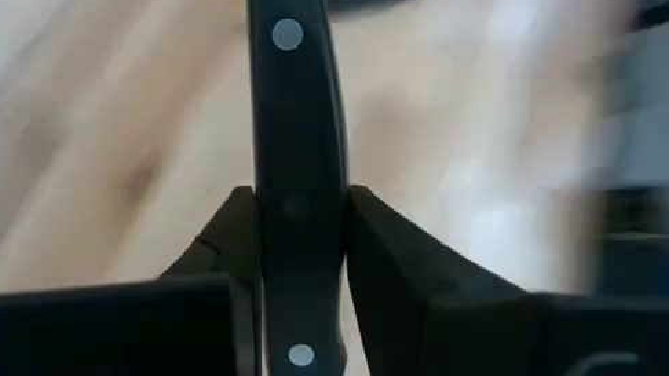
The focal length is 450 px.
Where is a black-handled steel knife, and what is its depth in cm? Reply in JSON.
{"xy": [295, 87], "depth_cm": 8.7}
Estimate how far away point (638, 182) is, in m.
0.36
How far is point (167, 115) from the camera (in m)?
0.21
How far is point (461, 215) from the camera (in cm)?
28.4
